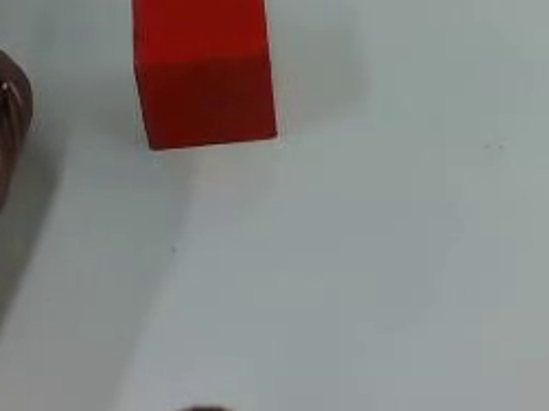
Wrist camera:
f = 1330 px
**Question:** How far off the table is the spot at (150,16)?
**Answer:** 5 centimetres

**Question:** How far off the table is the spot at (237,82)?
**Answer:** 3 centimetres

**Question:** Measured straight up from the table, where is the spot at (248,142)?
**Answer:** 0 centimetres

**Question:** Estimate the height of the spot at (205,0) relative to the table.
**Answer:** 5 centimetres

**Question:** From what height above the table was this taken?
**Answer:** 38 centimetres

